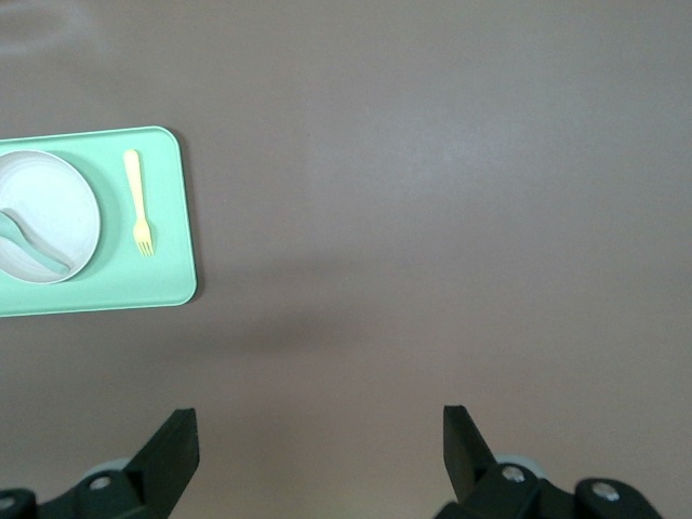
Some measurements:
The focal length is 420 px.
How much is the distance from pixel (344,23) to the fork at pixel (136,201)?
Around 395 mm

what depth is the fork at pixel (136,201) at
Around 620 mm

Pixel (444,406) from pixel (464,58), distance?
Around 510 mm

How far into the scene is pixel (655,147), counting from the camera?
Around 579 mm

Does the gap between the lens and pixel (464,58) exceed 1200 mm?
No

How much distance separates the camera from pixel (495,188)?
Around 598 mm

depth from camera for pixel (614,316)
Around 616 mm

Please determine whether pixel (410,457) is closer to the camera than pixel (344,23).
No

